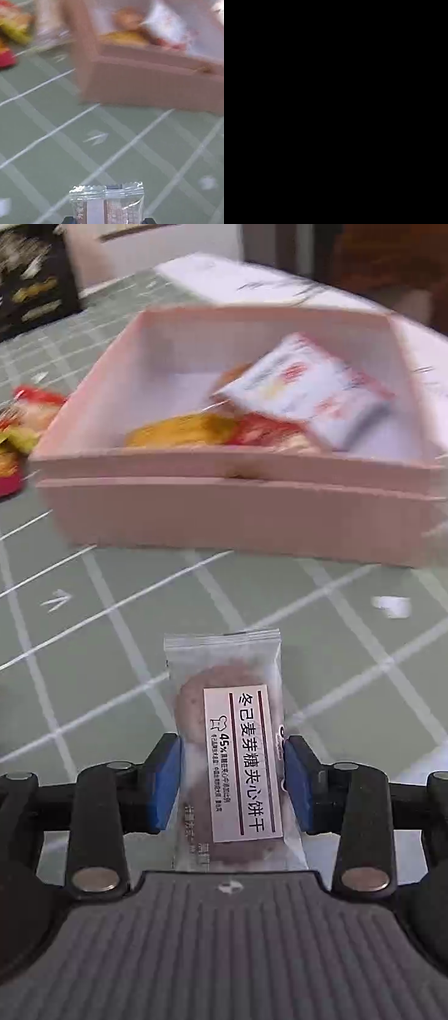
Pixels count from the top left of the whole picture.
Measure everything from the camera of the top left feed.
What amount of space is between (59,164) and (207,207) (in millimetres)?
125

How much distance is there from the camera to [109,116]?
0.252 meters

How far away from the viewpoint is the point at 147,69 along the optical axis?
237mm

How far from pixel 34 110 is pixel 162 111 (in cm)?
12.4

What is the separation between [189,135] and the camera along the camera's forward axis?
0.270 m

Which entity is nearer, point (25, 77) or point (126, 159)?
point (126, 159)

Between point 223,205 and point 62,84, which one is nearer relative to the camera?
point 223,205

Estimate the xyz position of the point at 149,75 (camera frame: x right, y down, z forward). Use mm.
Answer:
(32, -31, 244)

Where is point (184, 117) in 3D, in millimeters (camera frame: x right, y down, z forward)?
(73, 5, 285)

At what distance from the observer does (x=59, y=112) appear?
0.778ft

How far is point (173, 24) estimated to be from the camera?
35.6 centimetres

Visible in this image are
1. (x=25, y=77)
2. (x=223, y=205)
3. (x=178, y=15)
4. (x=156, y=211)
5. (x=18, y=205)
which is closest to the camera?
(x=18, y=205)

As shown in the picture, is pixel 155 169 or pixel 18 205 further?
pixel 155 169

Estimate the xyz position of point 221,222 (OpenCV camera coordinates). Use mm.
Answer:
(92, 89, 212)

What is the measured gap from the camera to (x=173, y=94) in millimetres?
269

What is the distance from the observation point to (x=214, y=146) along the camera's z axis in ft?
0.892

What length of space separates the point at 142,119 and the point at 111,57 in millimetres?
70

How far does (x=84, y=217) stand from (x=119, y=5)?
12.78 inches

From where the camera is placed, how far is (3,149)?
0.642ft

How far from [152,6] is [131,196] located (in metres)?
0.287

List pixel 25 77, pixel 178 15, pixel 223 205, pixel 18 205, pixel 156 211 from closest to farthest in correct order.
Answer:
1. pixel 18 205
2. pixel 156 211
3. pixel 223 205
4. pixel 25 77
5. pixel 178 15

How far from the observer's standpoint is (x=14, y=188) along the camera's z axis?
0.178 m

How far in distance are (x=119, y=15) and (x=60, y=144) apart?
22.0 cm
